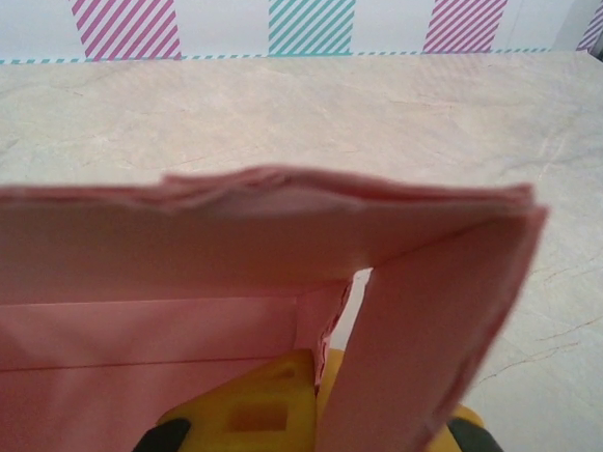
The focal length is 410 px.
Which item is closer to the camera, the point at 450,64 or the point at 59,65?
the point at 59,65

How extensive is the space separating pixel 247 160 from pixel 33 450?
0.634 feet

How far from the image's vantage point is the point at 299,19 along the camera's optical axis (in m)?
0.399

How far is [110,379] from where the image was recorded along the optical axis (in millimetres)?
179

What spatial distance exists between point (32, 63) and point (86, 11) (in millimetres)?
69

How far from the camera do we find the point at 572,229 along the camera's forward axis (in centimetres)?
25.8

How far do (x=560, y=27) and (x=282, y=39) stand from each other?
1.099 ft

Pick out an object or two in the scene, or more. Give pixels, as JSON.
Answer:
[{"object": "paper box", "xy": [188, 261]}]

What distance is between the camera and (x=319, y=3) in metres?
0.392

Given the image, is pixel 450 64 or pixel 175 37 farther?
pixel 450 64

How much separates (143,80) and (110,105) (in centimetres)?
4.3

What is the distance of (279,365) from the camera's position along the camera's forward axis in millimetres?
83

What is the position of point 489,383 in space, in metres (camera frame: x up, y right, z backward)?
(-0.072, 0.086, -0.185)

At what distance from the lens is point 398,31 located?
0.430m

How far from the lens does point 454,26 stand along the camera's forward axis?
440 millimetres

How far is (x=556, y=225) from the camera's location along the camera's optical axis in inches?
10.25

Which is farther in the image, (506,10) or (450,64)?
(506,10)

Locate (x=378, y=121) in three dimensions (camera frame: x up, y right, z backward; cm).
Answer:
(8.5, 6.2, -32.9)
